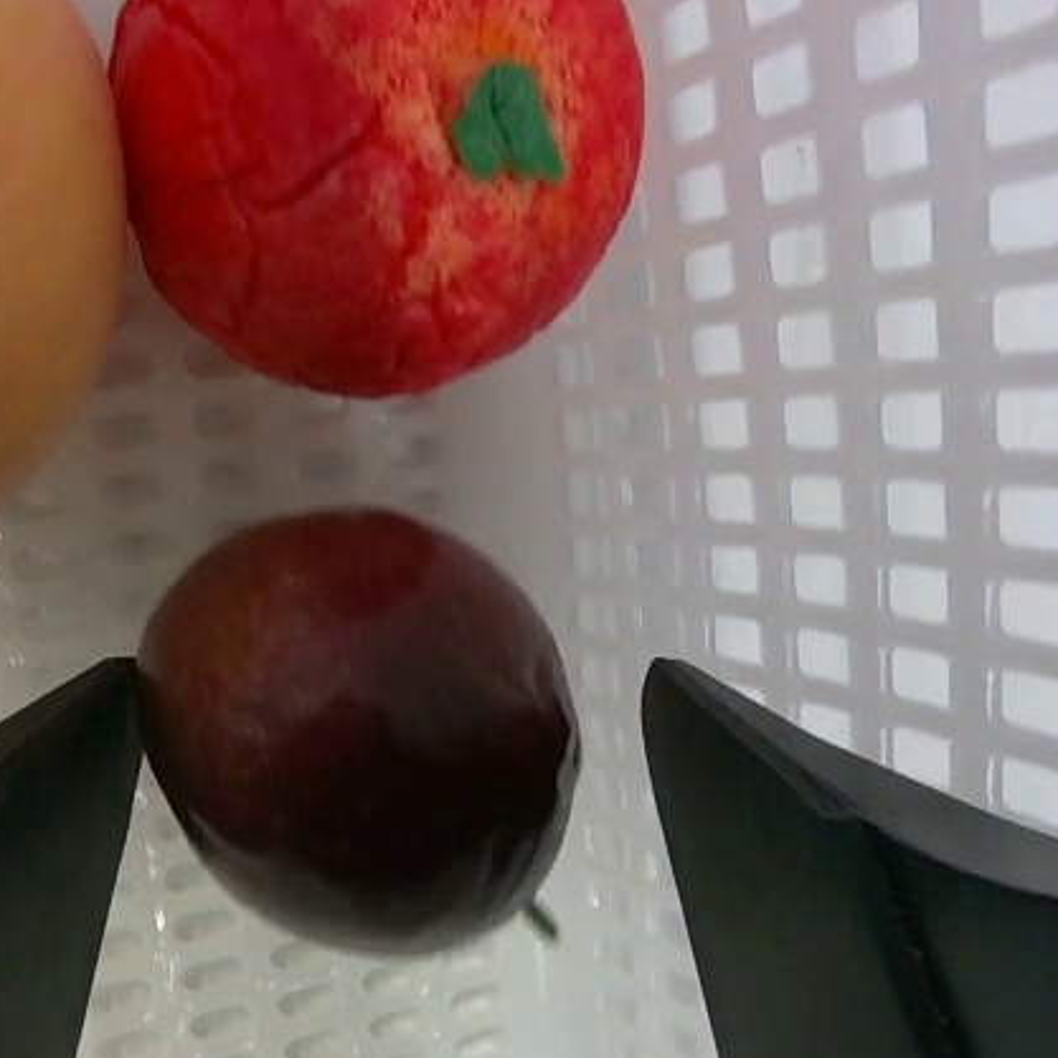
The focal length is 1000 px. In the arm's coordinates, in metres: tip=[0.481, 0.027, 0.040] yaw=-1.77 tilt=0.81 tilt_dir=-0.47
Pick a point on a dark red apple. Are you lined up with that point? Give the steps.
Dark red apple: at (366, 749)
Where the gripper would land if it went straight down: (389, 685)
Gap right in the image ≈ -0.012 m
Gap up in the image ≈ 0.001 m
Image right, in the arm's axes = (cos(yaw), sin(yaw)) = (cos(-1.77), sin(-1.77)) = (-0.198, -0.980)
Image up, in the arm's axes = (-sin(yaw), cos(yaw)) = (0.980, -0.198)
Move = gap right · image right + gap up · image up = -0.012 · (-0.198, -0.980) + 0.001 · (0.980, -0.198) = (0.003, 0.012) m
Target = tip + move = (0.481, 0.027) + (0.003, 0.012) = (0.484, 0.039) m
Distance to move = √(0.003² + 0.012²) = 0.012 m
Lined up (within 0.02 m)? 0.012 < 0.02, so yes
